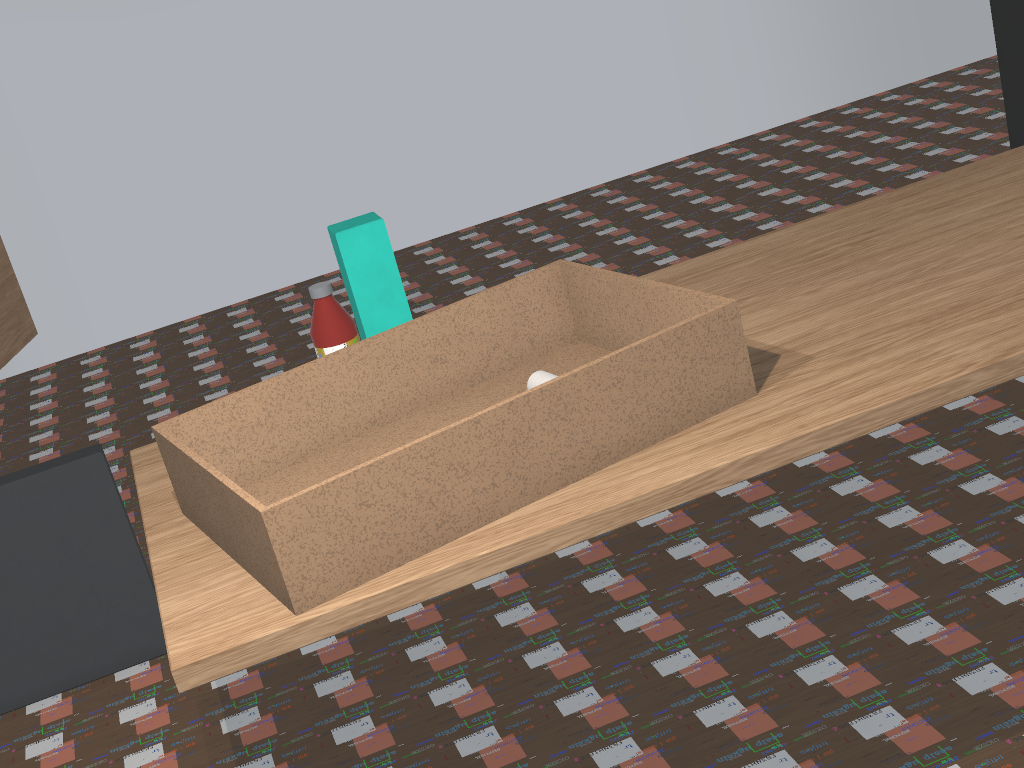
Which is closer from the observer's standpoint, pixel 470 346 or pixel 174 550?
pixel 174 550

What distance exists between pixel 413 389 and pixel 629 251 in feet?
11.795

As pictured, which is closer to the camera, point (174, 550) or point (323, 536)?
point (323, 536)

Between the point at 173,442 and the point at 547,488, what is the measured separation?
0.450m

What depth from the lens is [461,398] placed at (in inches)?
78.90

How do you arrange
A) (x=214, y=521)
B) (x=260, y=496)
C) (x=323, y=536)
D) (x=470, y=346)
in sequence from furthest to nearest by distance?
(x=470, y=346)
(x=260, y=496)
(x=214, y=521)
(x=323, y=536)

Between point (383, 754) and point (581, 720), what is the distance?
380mm

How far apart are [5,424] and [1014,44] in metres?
3.755

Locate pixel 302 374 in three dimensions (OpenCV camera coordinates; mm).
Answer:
(-265, -12, 1913)

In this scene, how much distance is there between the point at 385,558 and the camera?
157.4cm

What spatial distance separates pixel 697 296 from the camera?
1.784 metres

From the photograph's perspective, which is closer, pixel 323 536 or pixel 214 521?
pixel 323 536

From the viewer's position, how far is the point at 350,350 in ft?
6.361

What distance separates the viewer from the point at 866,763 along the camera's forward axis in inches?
96.05

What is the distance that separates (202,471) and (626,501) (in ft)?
1.541

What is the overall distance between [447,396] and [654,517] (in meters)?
1.520

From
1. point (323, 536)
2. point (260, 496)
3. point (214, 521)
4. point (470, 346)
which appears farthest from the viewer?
point (470, 346)

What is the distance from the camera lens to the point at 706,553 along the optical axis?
3.231 m

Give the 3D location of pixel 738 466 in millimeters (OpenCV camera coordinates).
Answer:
(244, 89, 1627)

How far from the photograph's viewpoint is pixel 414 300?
5625 mm

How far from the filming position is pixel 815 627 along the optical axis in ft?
9.360

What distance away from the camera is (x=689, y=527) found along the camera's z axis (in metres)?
3.363

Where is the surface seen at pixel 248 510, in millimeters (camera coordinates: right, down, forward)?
(-269, 129, 1543)
